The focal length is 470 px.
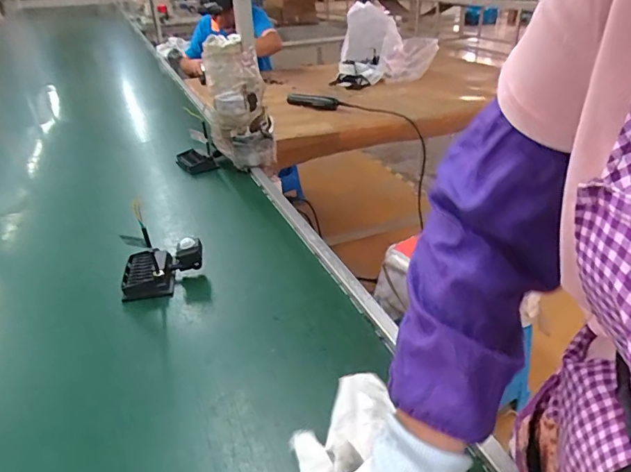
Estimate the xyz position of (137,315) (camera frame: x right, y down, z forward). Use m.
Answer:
(-0.266, 0.119, 0.697)

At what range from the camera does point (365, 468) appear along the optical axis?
0.355 metres

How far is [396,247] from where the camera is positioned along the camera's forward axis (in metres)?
1.280

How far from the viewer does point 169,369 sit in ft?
1.927

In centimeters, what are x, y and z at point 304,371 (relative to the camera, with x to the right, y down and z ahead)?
(-1.3, 16.7, 57.6)

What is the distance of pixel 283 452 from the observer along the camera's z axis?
474 millimetres

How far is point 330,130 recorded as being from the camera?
1.419m

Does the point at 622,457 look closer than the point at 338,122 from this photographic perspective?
Yes

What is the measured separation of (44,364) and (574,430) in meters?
0.603

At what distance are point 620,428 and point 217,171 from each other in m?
1.016

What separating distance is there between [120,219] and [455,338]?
1.297 m

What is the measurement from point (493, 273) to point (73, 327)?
23.17 inches

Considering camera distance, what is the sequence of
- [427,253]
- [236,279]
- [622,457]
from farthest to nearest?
1. [236,279]
2. [427,253]
3. [622,457]

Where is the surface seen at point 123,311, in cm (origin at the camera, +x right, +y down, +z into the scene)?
(-29.2, 11.4, 70.8)

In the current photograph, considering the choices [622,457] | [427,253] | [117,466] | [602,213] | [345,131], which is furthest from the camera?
[345,131]

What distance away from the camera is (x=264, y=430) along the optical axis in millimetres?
500

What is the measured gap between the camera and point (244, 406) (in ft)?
1.745

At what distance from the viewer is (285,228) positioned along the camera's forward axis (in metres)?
0.889

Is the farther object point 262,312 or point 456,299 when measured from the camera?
point 262,312

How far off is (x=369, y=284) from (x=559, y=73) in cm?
181.7

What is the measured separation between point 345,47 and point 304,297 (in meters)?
1.703

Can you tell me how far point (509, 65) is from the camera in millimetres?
307
